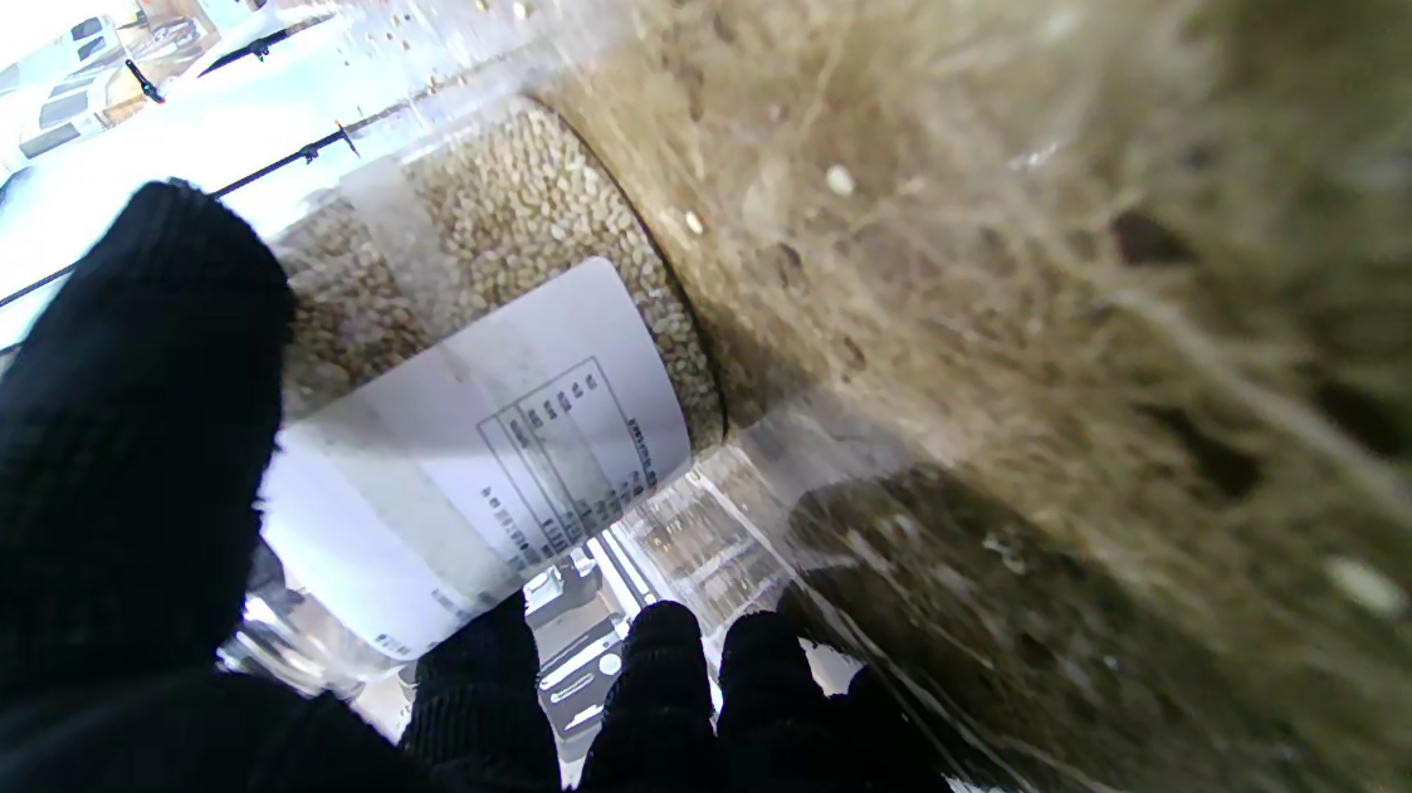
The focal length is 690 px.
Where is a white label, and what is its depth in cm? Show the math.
Location: (470, 465)
Edge pixels: (293, 574), (664, 367)
Apparent size = √((664 - 293)² + (574 - 367)²) = 425 px
Actual size ≈ 6.1 cm
Depth = focal length · actual size / apparent size = 690 · 6.1 / 425 = 9.9 cm
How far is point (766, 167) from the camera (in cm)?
7.0
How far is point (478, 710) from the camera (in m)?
0.11
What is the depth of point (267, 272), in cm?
7.5
